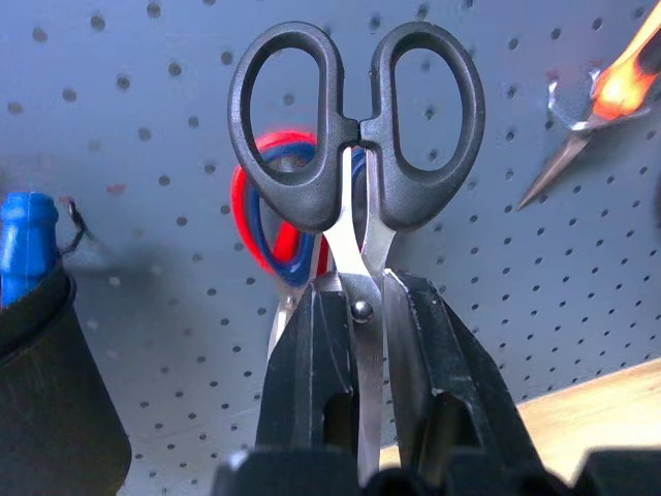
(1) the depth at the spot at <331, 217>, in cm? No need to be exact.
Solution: 10
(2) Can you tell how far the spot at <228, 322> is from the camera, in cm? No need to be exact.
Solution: 26
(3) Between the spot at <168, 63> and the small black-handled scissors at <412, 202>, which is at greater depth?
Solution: spot at <168, 63>
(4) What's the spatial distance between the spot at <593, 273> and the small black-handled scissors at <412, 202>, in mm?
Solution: 276
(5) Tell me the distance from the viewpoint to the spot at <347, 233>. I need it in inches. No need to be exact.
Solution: 4
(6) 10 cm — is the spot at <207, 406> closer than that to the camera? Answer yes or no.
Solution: no
